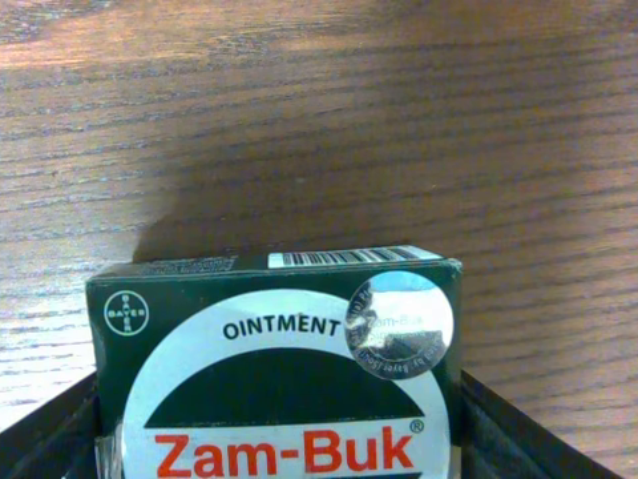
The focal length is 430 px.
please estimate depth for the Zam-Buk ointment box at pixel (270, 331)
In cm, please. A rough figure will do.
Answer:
7 centimetres or so.
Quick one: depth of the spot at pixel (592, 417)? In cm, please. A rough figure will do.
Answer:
Maybe 11 centimetres.
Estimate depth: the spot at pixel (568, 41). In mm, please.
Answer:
I'd say 96 millimetres.
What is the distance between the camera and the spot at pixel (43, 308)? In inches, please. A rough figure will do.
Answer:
The camera is 4 inches from the spot at pixel (43, 308).
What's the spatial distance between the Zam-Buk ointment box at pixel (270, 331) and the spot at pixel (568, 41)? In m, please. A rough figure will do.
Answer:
Best guess: 0.09 metres.
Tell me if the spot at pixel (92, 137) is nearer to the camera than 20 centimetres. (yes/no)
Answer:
yes
